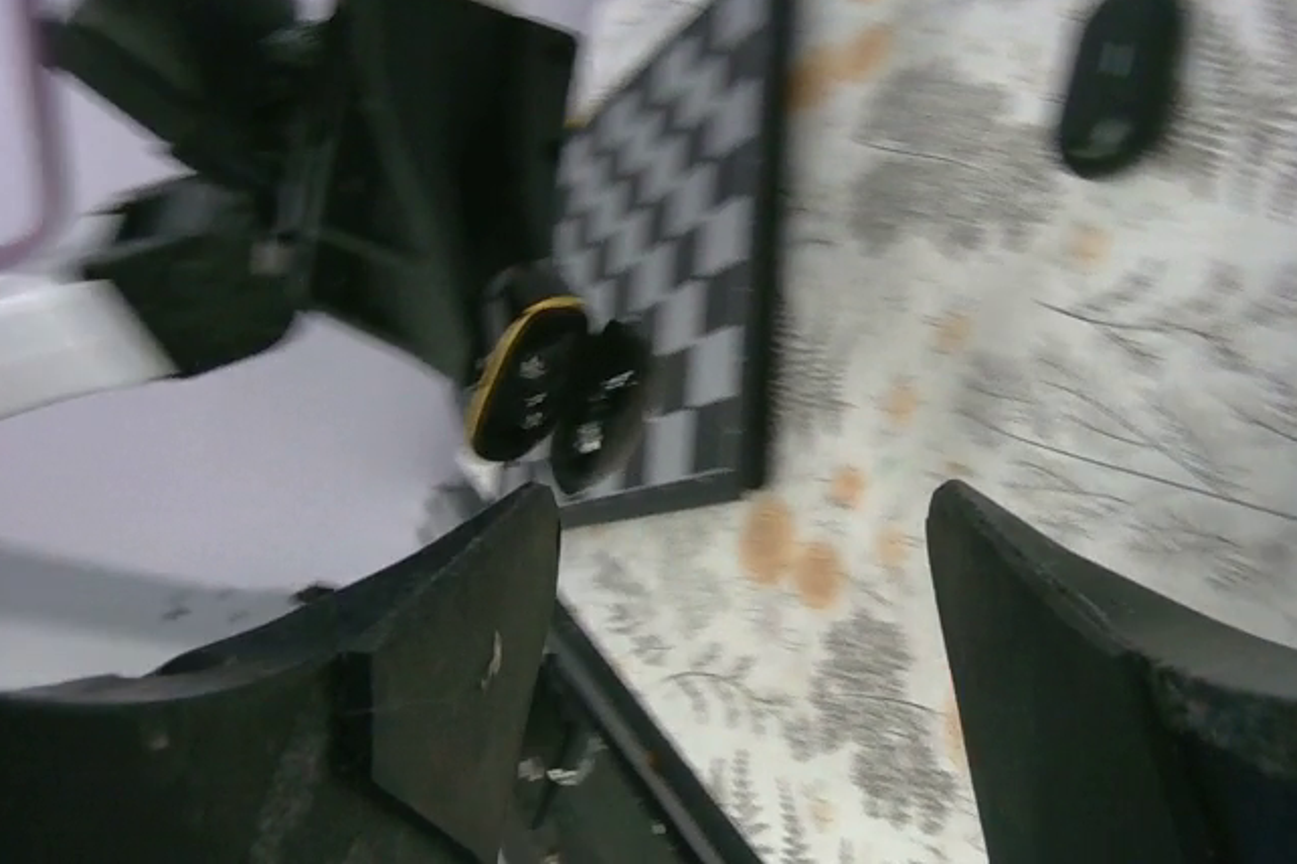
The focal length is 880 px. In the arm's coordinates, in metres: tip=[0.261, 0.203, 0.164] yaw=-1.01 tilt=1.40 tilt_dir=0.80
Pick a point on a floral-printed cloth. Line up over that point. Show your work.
Floral-printed cloth: at (1235, 353)
Spot straight below the gripper: (1224, 591)
Gap right in the picture ≈ 0.018 m
Gap up in the picture ≈ 0.064 m
Picture right, in the arm's axes = (cos(yaw), sin(yaw)) = (cos(-1.01), sin(-1.01)) = (0.532, -0.847)
Picture up, in the arm's axes = (-sin(yaw), cos(yaw)) = (0.847, 0.532)
Move = gap right * picture right + gap up * picture up = 0.018 * (0.532, -0.847) + 0.064 * (0.847, 0.532) = (0.064, 0.019) m
Goal = tip + move = (0.261, 0.203) + (0.064, 0.019) = (0.325, 0.222) m
Length of the move = sqrt(0.064^2 + 0.019^2) = 0.067 m
Already lined up (within 0.02 m)? 0.067 >= 0.02, so no
